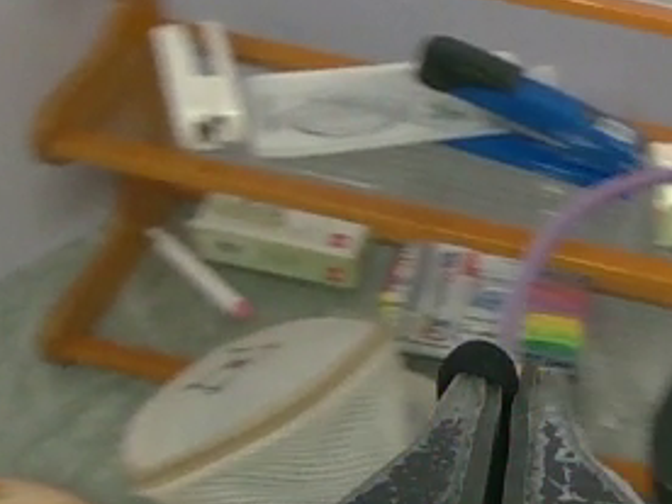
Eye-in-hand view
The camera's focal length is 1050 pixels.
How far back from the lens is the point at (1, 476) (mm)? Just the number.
676
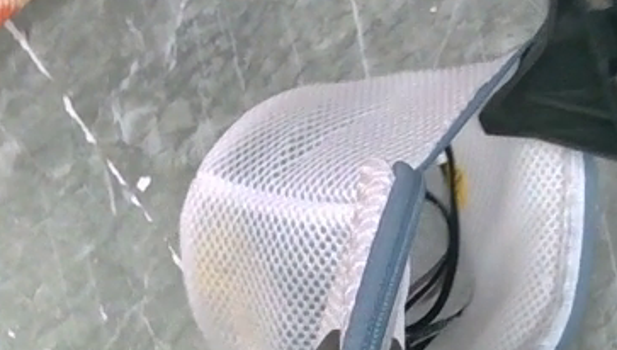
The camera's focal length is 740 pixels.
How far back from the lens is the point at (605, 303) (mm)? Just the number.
435
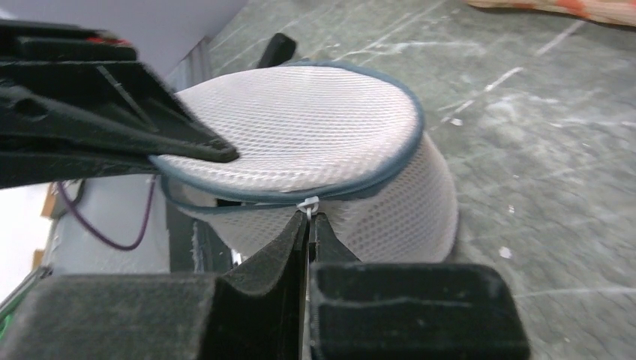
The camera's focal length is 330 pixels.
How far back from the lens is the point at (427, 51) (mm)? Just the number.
320
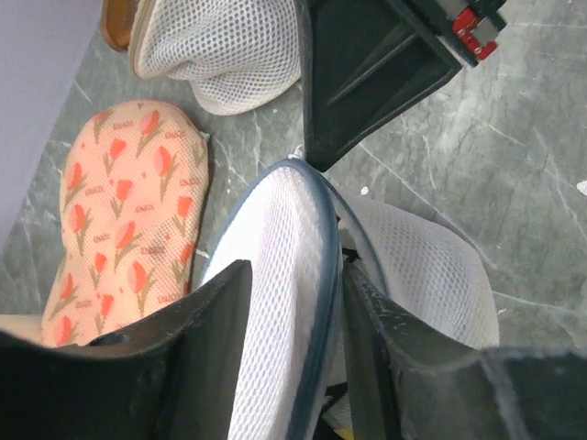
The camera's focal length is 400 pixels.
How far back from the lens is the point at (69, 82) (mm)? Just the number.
578
